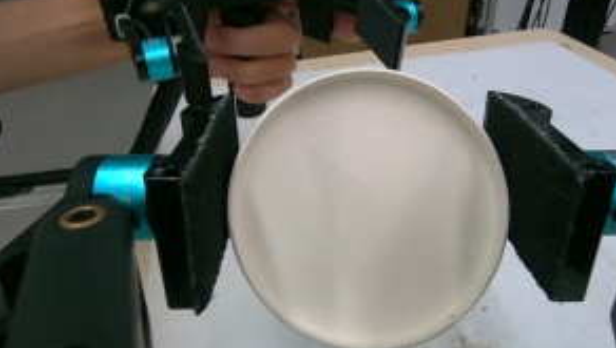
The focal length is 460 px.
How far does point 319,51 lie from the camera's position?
5.895 feet

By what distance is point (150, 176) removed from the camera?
7.8cm

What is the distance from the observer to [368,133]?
0.311ft

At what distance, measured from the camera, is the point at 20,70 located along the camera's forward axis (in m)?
0.329

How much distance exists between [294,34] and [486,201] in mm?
180

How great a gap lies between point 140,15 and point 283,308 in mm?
133

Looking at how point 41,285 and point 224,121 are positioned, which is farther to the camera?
point 224,121

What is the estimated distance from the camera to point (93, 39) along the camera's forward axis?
1.041 feet

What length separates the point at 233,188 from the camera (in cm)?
9.7

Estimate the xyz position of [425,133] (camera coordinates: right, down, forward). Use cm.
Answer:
(2.4, -0.8, 9.4)

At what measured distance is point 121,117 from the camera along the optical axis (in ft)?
6.280

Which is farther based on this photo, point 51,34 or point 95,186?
point 51,34

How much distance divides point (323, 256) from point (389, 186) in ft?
0.066

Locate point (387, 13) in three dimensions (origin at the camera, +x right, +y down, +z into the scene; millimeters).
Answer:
(33, -67, 187)

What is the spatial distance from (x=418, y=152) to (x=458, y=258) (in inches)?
0.92

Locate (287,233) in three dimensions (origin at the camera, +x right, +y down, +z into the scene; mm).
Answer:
(-4, 12, 98)

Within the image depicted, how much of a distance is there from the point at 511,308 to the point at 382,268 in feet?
0.679

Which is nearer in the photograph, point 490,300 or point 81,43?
point 490,300

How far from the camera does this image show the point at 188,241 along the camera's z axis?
0.081 meters

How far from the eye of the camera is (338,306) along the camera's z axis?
0.320 ft

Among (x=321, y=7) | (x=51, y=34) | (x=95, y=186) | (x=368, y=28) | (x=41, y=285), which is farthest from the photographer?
(x=51, y=34)

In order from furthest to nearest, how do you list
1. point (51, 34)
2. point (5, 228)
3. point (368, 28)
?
1. point (5, 228)
2. point (51, 34)
3. point (368, 28)

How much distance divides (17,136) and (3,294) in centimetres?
206.2
